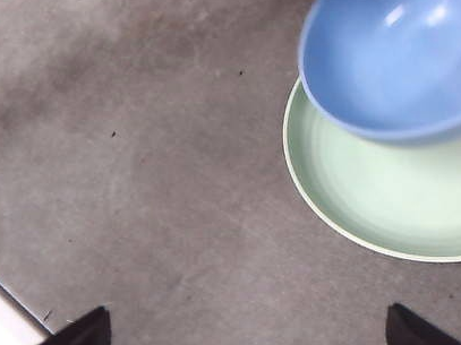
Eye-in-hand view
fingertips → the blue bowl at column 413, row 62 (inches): 10
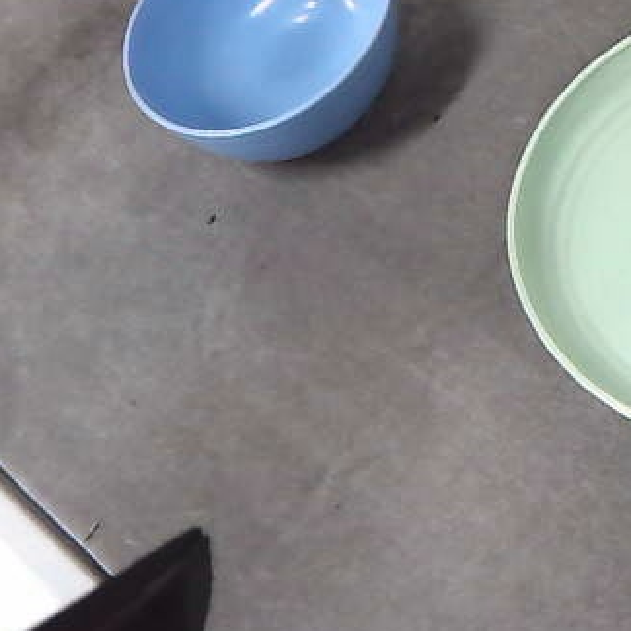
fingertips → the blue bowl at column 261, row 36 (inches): 16
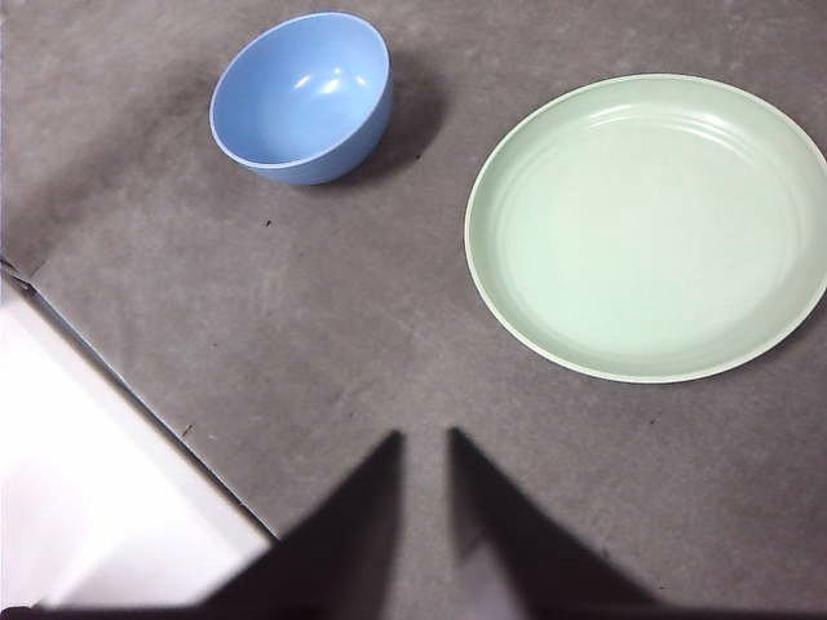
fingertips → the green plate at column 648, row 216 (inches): 11
